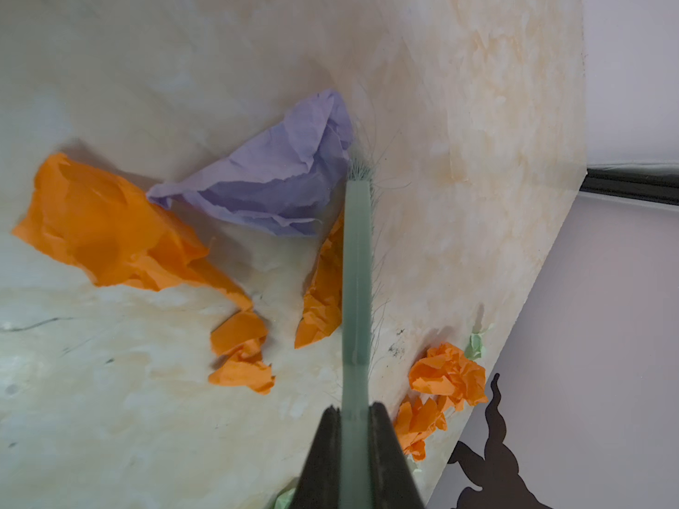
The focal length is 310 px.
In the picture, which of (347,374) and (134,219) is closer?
(347,374)

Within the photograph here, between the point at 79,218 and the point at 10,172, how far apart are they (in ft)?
0.071

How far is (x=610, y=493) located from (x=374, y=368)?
383 mm

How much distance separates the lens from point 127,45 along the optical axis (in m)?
0.111

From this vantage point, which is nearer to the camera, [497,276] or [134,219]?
[134,219]

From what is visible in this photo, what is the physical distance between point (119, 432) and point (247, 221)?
0.347ft

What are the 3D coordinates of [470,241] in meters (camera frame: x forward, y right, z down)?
(0.309, 0.133, -0.013)

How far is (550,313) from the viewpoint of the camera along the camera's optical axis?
1.670 ft

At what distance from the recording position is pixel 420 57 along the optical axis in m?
0.197

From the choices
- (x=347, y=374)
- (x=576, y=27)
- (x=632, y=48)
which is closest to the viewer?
(x=347, y=374)

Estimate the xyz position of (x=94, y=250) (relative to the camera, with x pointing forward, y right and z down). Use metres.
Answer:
(0.113, -0.086, -0.002)

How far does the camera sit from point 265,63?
5.52 inches

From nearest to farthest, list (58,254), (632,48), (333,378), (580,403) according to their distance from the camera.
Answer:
1. (58,254)
2. (333,378)
3. (632,48)
4. (580,403)

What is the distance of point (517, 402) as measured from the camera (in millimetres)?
481

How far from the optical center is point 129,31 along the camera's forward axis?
0.110 m

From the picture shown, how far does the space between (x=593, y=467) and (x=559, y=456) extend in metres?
0.037

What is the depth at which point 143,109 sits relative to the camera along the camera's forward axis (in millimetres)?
119

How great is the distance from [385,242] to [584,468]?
439mm

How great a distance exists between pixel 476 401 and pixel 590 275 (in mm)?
364

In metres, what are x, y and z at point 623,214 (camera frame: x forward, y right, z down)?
(0.511, 0.490, -0.065)

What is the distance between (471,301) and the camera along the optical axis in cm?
34.7

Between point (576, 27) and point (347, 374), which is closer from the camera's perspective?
point (347, 374)

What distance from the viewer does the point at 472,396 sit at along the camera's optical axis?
11.64 inches
